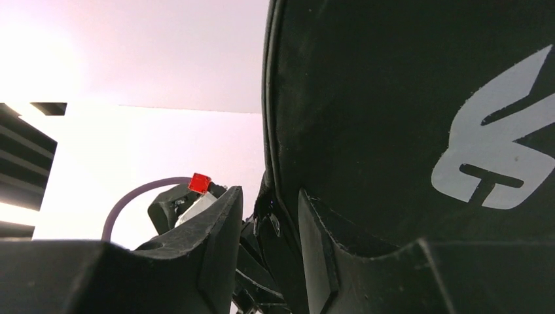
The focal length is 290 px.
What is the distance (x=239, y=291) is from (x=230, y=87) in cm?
67.2

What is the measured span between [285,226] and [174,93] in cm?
84.8

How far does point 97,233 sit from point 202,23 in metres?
0.661

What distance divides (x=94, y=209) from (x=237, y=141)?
47.8cm

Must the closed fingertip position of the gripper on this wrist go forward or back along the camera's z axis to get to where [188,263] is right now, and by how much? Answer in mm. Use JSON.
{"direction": "back", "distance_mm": 98}

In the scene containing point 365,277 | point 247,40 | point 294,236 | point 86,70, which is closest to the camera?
point 365,277

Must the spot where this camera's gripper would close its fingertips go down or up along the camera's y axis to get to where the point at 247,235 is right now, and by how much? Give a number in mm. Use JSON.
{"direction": "down", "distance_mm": 64}

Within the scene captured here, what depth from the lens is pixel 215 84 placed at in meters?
0.851

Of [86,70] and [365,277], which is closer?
[365,277]

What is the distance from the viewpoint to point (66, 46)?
0.721 m

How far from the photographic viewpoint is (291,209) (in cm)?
15.2

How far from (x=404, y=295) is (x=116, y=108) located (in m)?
1.089

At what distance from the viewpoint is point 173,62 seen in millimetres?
768

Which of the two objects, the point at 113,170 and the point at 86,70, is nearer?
the point at 86,70

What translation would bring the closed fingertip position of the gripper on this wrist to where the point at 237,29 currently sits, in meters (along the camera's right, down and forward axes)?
(-0.084, -0.312, 0.507)

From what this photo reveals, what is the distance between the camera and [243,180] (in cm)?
90.0

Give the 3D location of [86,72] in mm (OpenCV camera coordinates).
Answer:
(-549, -244, 815)

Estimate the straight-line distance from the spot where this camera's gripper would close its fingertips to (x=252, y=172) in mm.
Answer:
771

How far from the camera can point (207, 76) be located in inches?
32.36

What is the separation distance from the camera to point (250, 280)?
0.291 meters

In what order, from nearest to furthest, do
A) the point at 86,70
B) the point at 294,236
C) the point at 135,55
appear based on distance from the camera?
the point at 294,236
the point at 135,55
the point at 86,70

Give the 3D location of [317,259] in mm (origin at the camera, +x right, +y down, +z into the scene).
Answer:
(13, 31, 85)

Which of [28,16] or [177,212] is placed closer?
[177,212]

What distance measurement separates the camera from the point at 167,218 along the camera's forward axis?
1.144 ft

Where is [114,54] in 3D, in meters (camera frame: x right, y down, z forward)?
(-0.428, -0.270, 0.747)

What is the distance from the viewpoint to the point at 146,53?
0.739 metres

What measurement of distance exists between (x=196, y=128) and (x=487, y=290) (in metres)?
0.976
